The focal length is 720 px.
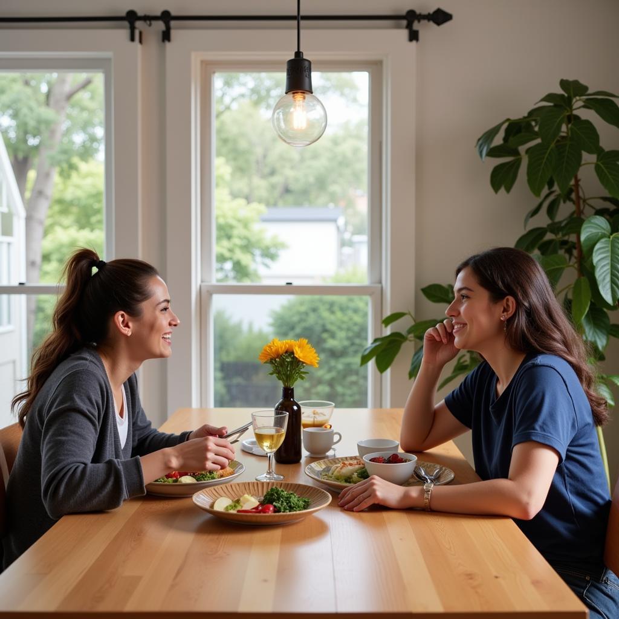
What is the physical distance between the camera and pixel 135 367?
1.83 meters

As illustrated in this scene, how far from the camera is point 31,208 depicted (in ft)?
11.5

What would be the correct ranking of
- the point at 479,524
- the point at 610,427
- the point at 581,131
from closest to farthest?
the point at 479,524
the point at 581,131
the point at 610,427

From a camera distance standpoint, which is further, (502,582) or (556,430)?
(556,430)

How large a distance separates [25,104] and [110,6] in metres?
0.64

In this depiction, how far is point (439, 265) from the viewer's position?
3305 millimetres

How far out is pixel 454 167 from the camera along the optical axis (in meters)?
3.28

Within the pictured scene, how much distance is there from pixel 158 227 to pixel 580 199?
1.90 metres

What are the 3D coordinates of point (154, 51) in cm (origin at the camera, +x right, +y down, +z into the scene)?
(-71, -118, 329)

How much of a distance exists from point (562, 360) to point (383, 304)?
176 centimetres

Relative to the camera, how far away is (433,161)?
328 cm

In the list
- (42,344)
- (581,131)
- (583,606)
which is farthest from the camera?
(581,131)

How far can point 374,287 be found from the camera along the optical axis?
11.2ft

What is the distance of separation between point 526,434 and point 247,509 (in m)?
0.58

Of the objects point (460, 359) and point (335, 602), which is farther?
point (460, 359)

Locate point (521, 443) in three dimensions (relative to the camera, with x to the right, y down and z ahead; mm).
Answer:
(429, 271, 1451)

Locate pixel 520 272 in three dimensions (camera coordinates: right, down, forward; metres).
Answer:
(0.52, -0.09, 1.75)

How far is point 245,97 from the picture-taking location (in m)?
3.44

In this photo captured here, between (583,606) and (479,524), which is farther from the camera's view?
(479,524)

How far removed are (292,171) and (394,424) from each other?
161cm

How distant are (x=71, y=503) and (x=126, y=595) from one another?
0.39m

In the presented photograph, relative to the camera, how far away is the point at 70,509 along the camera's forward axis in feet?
4.52

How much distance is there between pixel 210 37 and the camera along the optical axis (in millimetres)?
3230
